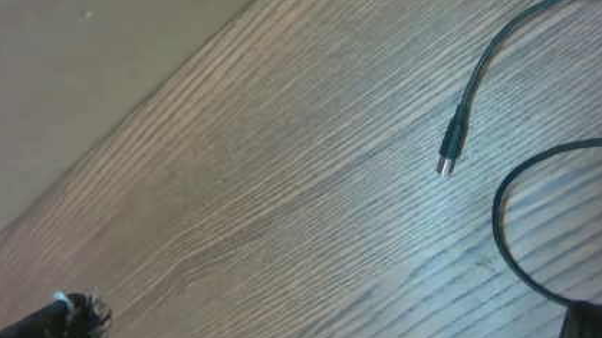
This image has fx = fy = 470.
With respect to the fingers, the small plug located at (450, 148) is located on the right.
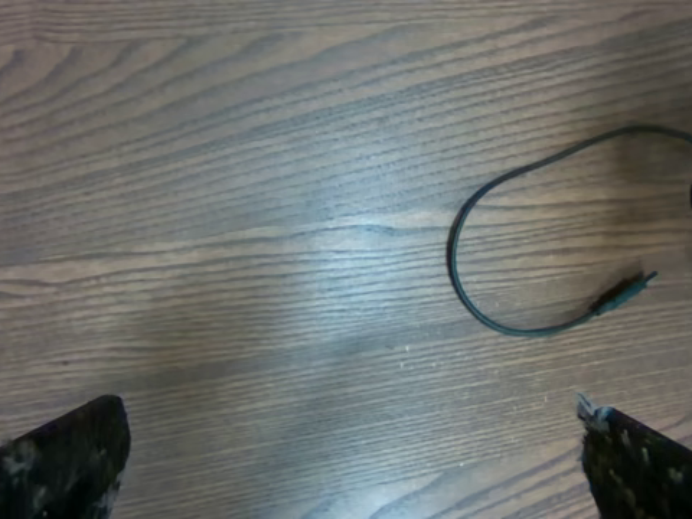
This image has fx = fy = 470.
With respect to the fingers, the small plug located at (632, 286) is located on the right.
